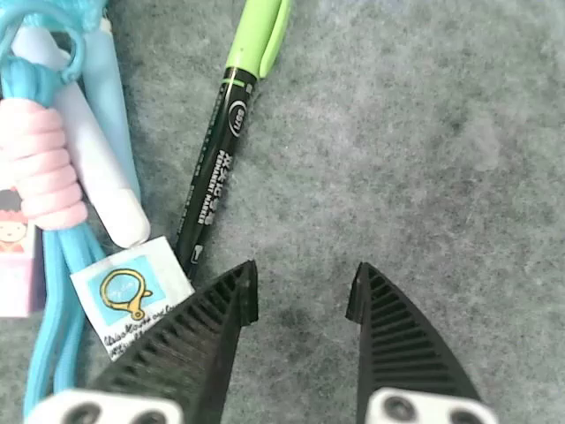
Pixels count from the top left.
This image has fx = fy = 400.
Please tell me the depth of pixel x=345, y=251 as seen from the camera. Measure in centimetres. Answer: 13.6
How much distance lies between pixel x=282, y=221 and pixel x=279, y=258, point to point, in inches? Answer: 0.5
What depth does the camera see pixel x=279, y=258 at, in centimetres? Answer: 13.4
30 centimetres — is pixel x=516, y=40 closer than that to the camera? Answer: yes
